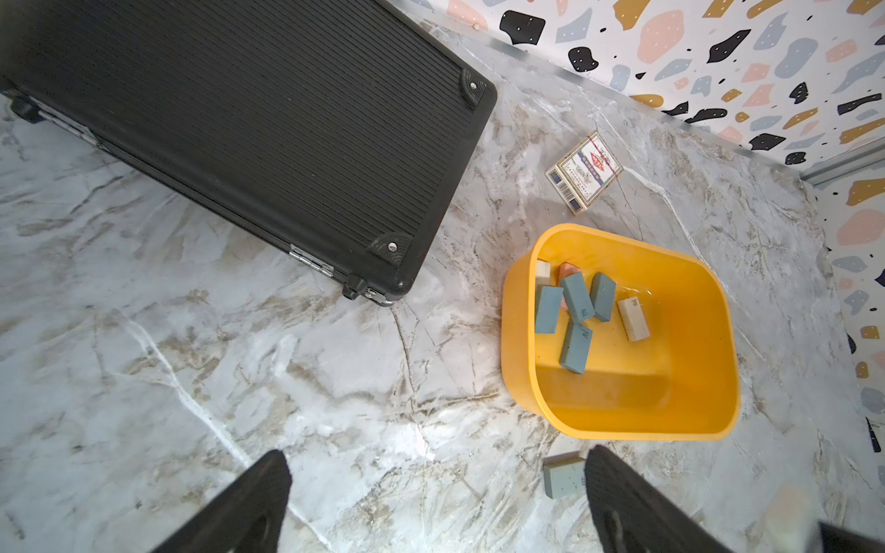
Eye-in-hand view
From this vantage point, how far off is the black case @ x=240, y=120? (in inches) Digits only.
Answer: 7.9
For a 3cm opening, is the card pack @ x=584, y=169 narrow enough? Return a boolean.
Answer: false
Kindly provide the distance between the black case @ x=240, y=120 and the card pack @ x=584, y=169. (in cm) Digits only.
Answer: 33.2
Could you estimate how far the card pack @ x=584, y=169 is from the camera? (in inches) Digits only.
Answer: 13.9
